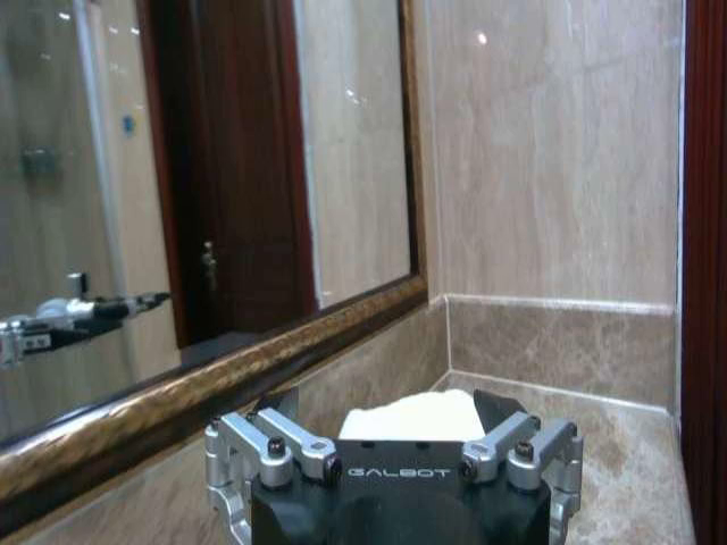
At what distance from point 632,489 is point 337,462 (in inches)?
18.21

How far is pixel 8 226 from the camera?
180.4 centimetres

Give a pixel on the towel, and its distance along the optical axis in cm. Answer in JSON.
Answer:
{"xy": [411, 416], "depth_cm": 39.3}

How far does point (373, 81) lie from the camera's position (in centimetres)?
81.1

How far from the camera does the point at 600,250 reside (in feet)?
1.975

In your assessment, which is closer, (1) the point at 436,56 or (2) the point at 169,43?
(1) the point at 436,56

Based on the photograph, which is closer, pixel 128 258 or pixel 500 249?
pixel 500 249

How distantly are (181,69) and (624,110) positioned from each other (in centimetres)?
137.9

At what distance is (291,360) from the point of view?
0.420 m

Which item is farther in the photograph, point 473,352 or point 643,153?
point 473,352

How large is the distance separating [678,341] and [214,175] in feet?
4.343

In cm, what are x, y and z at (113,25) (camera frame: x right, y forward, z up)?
(-99.0, 142.3, 73.7)

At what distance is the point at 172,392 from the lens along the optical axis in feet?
1.026

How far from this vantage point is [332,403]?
1.581 feet

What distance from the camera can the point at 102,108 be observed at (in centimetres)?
153.0

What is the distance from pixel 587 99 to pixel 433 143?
0.271 meters

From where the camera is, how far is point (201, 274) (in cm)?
138.2

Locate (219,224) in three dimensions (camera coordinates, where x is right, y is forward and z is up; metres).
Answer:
(-0.541, 1.341, 0.150)
